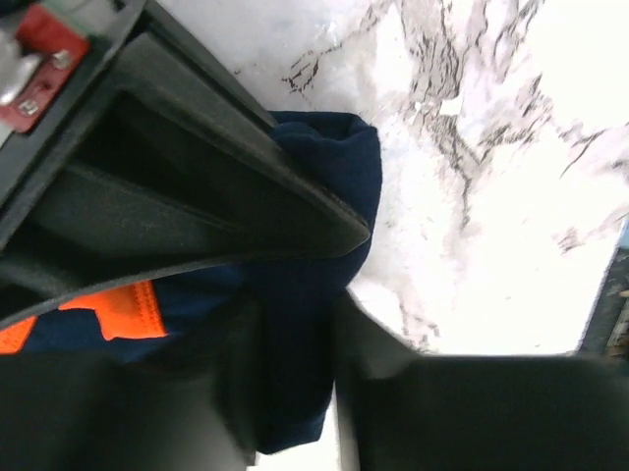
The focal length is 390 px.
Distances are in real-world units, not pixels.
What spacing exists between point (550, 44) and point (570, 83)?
1.5 cm

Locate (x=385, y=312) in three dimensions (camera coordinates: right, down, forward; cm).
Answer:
(2.9, 3.1, 16.3)

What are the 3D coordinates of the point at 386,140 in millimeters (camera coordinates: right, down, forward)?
(24, -35, 134)

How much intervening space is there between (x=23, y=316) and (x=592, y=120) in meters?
0.179

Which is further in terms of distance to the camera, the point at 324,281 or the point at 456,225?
the point at 456,225

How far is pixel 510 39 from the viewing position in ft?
0.394

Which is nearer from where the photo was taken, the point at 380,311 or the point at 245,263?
the point at 245,263

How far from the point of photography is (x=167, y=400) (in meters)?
0.044

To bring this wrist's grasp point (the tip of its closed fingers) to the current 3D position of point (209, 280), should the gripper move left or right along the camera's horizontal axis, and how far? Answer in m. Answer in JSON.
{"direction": "left", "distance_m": 0.030}

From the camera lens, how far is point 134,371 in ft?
0.122

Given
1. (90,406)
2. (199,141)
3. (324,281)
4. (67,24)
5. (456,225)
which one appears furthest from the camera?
(456,225)

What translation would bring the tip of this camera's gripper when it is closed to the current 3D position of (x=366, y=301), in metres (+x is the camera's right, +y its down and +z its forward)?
(0.027, 0.007, 0.012)

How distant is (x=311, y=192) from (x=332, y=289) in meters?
0.032

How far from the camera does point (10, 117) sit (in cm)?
6.4

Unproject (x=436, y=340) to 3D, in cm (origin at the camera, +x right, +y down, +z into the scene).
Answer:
(5.2, 4.4, 16.8)

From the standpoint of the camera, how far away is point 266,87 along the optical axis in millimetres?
128

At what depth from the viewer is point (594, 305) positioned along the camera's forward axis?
6.27 inches

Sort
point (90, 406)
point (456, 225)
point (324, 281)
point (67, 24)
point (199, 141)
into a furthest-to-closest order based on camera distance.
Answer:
1. point (456, 225)
2. point (324, 281)
3. point (199, 141)
4. point (67, 24)
5. point (90, 406)

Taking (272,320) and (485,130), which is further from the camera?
(485,130)

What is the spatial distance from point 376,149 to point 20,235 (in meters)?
0.093

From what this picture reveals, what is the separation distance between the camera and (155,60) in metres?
0.072

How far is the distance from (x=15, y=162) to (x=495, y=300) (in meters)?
0.162

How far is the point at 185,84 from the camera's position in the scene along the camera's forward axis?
3.05 inches

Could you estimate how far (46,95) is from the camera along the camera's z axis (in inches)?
2.51

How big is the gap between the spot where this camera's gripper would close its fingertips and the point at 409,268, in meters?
0.044

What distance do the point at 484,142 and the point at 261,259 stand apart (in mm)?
87

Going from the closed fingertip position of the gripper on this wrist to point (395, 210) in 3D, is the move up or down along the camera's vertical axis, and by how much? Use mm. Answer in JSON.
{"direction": "up", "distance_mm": 30}
